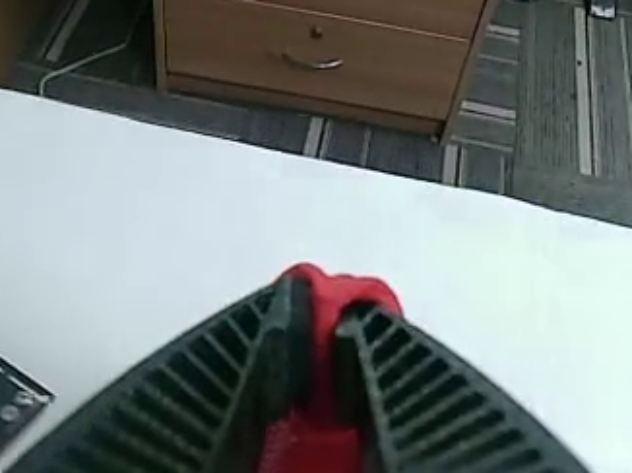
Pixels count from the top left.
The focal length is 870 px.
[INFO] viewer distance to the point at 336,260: 0.478 metres
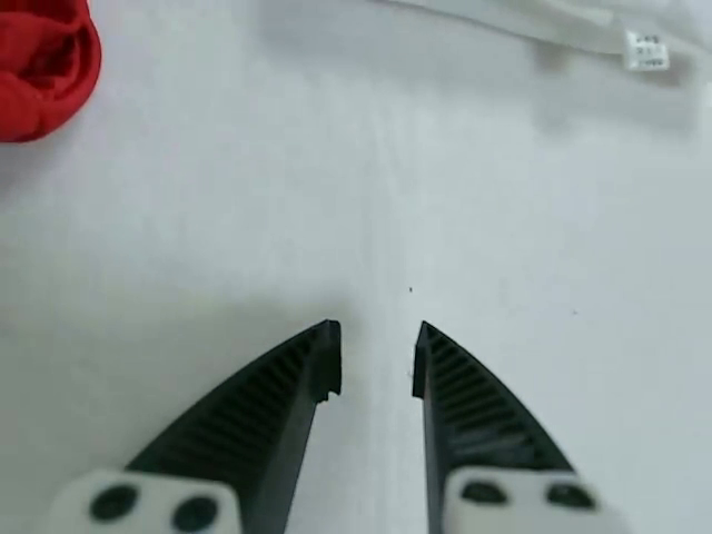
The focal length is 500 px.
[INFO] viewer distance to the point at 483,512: 0.072 metres
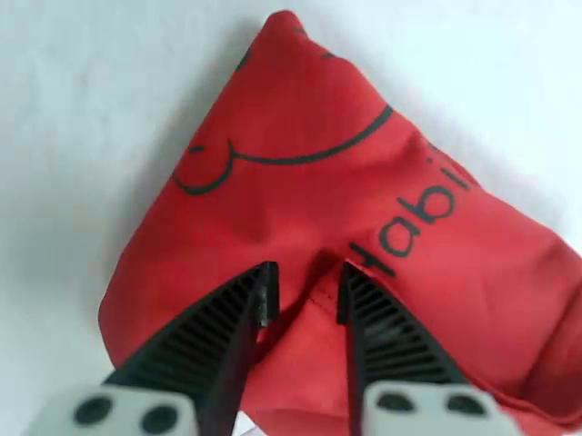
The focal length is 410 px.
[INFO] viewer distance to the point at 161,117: 0.155 metres
